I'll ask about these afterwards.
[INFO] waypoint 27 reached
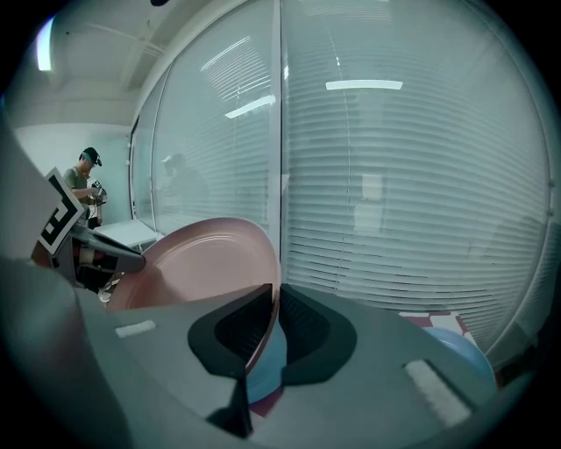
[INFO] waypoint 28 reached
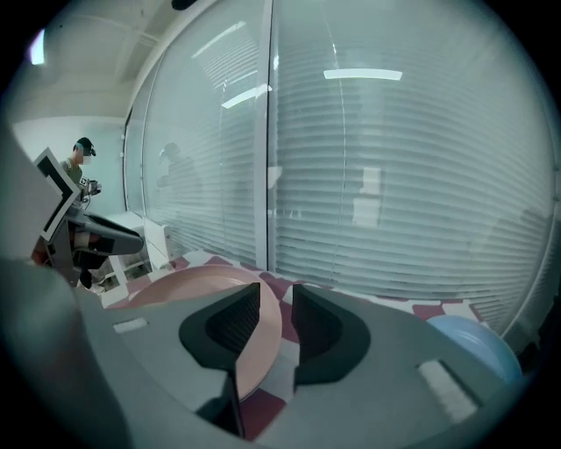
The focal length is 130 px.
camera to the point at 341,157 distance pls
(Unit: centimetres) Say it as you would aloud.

twenty-two centimetres

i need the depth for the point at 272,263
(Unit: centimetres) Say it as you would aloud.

thirty-four centimetres

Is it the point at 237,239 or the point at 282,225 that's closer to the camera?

the point at 282,225

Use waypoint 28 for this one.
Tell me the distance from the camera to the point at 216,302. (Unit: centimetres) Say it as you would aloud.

seven centimetres

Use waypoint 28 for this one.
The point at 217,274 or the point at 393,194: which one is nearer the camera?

the point at 393,194

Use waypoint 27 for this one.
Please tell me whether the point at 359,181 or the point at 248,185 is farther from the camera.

the point at 248,185

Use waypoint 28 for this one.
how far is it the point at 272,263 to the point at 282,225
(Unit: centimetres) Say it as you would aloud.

eleven centimetres

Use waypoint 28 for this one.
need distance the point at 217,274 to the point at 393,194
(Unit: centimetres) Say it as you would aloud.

thirty-seven centimetres

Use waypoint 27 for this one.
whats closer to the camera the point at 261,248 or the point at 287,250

the point at 261,248

